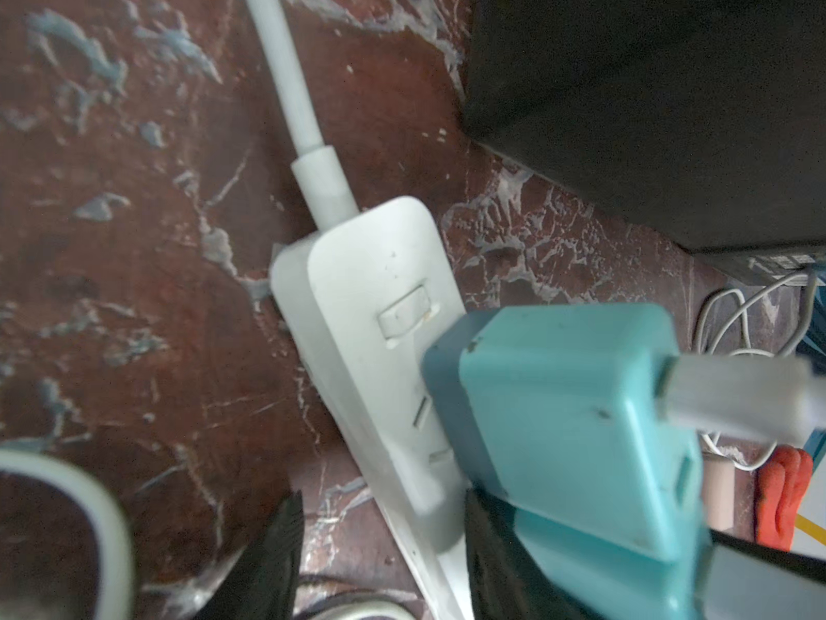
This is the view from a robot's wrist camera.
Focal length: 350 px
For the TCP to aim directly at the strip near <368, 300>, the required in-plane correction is 0.1 inches left and 2.1 inches up.
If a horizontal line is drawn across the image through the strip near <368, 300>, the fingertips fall below it.
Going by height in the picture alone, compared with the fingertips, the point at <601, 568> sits lower.
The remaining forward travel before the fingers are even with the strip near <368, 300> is 0.4 inches.
